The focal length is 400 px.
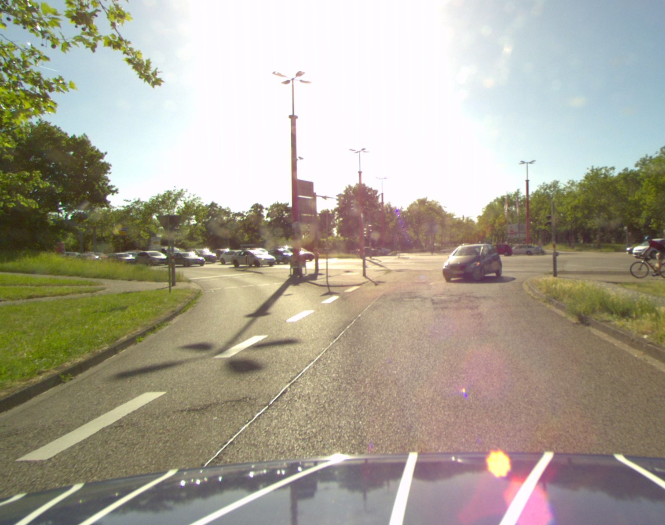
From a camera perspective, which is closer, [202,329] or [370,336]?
[370,336]

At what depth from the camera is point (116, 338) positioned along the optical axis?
859 cm

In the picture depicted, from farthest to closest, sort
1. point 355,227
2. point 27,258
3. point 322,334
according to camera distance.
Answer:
point 355,227, point 27,258, point 322,334

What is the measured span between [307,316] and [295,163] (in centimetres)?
1756

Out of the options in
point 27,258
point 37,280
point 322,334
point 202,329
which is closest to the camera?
point 322,334

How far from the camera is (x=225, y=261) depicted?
1805 inches

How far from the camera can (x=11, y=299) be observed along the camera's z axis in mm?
17079

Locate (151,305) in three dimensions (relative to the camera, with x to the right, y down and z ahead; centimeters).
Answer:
(-516, 126, 1349)

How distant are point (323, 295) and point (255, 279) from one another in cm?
1037

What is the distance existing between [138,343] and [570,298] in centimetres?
919

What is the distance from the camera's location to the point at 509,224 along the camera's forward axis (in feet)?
197

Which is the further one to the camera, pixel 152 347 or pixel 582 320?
pixel 152 347

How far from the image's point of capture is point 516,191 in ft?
208

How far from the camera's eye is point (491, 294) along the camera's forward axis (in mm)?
12349

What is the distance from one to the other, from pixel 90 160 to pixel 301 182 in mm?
22272

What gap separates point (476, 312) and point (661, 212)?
64.9 m

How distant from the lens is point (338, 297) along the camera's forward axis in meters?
13.9

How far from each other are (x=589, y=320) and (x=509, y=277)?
39.9ft

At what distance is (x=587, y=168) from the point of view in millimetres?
58480

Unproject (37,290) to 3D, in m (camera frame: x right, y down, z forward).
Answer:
(-11.33, 1.08, 18.89)

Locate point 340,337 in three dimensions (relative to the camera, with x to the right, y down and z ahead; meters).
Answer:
(0.25, 1.42, 7.77)

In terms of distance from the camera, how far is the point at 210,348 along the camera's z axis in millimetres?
7844

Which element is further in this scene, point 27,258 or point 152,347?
point 27,258
